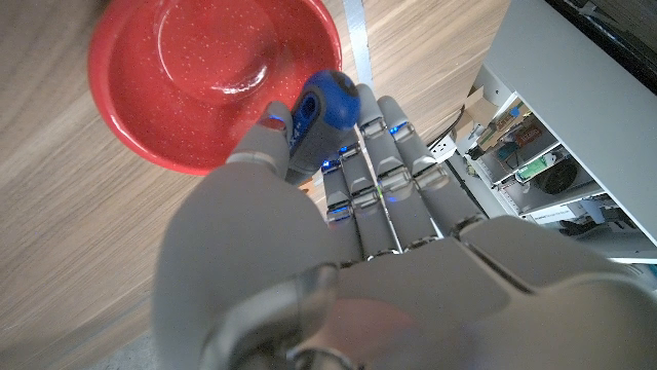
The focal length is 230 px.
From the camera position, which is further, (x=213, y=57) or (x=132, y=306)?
(x=132, y=306)

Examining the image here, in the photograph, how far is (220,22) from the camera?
0.167 meters

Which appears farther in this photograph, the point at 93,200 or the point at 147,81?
the point at 93,200

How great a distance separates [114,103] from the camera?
12.9cm

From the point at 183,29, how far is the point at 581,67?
179.0 centimetres

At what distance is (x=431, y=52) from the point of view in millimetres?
314

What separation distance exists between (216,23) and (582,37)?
72.38 inches

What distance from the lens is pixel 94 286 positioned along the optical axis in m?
0.394

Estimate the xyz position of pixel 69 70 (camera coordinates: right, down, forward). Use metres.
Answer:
(-0.171, -0.076, 0.150)

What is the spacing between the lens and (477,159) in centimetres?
208.3

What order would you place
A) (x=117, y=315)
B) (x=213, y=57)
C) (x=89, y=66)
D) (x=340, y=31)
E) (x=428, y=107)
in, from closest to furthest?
(x=89, y=66) → (x=213, y=57) → (x=340, y=31) → (x=428, y=107) → (x=117, y=315)

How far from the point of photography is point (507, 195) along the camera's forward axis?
1.950 meters

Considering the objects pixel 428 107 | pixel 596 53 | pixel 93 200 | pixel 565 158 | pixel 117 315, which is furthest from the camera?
pixel 565 158

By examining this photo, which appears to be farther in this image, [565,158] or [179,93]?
[565,158]

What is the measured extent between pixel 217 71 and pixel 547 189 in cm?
226.3

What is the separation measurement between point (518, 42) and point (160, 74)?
1.784 metres

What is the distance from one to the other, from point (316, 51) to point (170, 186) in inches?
9.15

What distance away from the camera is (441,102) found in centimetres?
45.5

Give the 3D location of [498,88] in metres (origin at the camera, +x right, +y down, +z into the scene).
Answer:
(1.006, -0.588, 1.356)

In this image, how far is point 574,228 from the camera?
1690 millimetres

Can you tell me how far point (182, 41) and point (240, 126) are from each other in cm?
8.1

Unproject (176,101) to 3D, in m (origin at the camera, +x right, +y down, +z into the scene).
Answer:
(-0.128, -0.073, 0.189)

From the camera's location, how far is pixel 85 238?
11.32 inches
